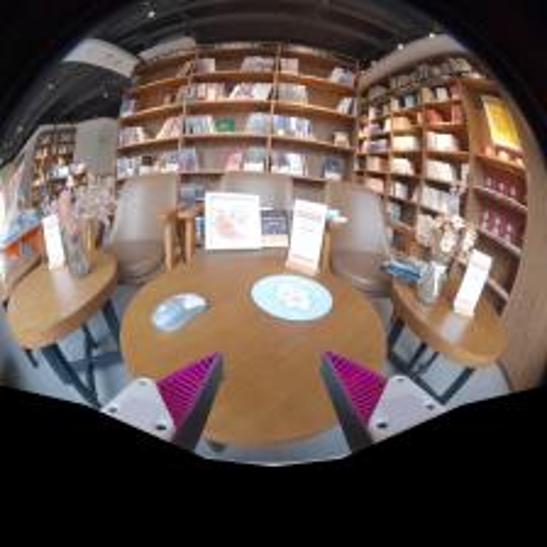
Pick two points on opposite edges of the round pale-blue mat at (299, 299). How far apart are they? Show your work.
Actual size ≈ 19.6 cm
Edge pixels: (252, 299), (330, 299)
Apparent size = 330 − 252 = 78 px
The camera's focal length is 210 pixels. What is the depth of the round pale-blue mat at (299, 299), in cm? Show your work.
Depth = focal length × actual size ÷ apparent size = 210 × 19.6 ÷ 78 = 52.8 cm
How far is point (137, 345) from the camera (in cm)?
31.4
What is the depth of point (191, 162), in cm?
177.7
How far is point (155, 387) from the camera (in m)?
0.09
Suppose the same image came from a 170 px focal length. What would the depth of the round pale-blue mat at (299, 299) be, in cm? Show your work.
Depth = focal length × actual size ÷ apparent size = 170 × 19.6 ÷ 78 = 42.7 cm
